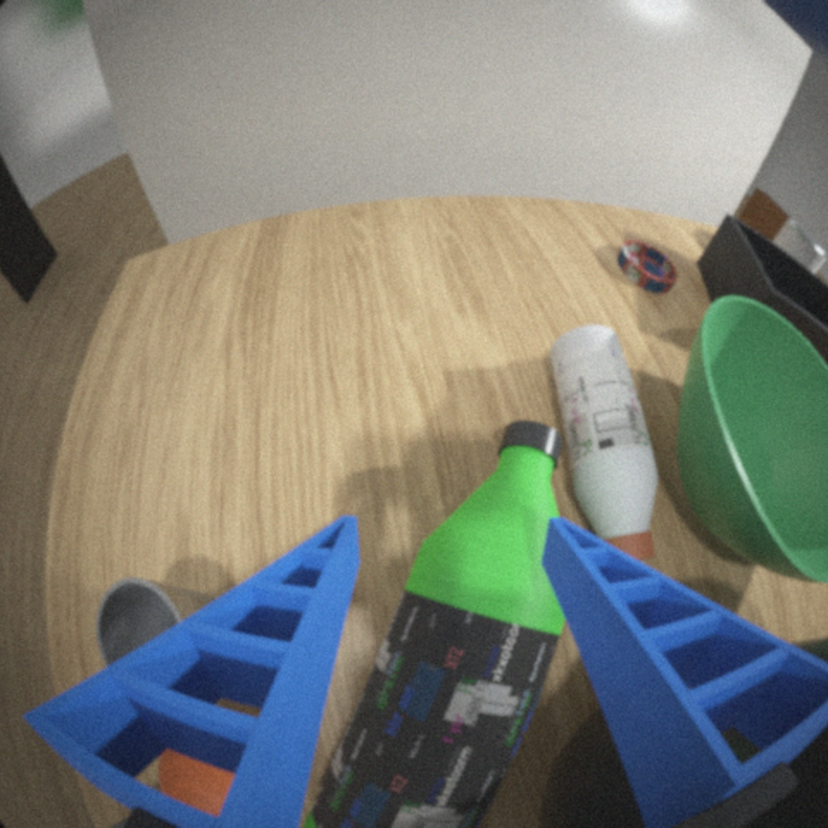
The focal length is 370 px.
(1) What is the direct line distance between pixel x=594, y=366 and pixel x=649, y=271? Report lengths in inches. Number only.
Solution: 8.2
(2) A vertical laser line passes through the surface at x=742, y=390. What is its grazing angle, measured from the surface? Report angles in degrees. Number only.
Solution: 34
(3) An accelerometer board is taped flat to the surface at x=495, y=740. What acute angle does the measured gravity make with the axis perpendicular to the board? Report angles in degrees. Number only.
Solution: 27
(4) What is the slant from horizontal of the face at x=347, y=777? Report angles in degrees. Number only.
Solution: 52
